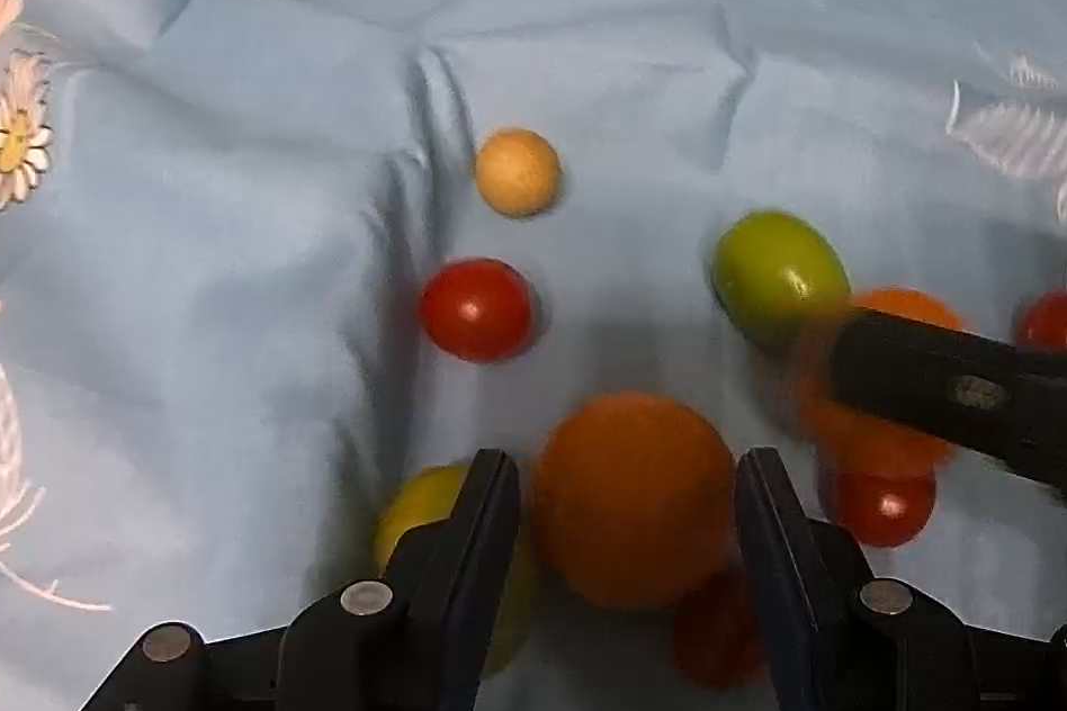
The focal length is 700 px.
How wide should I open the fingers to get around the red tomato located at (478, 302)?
3 centimetres
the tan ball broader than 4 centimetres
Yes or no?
no
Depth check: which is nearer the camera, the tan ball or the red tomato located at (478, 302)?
the red tomato
